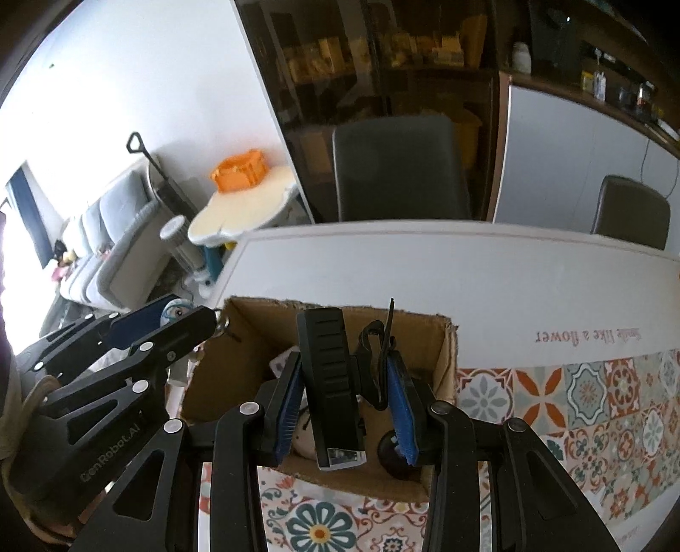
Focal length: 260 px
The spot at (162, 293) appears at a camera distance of 66.3 inches.
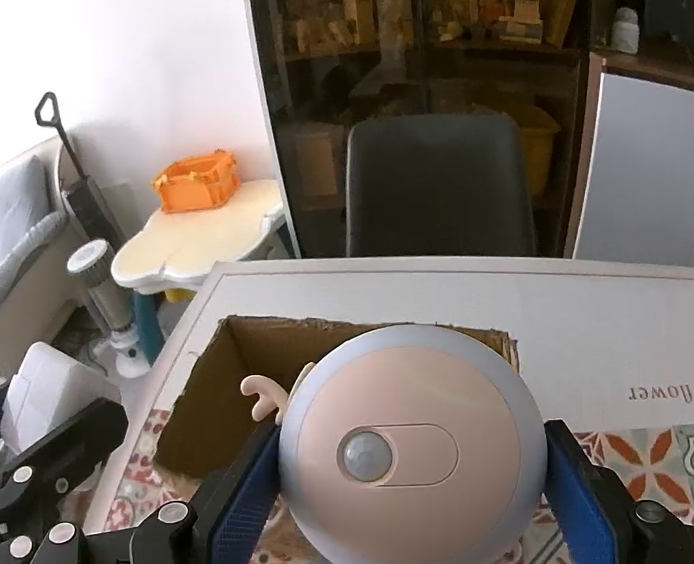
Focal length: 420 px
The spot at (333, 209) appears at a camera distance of 51.4 inches.
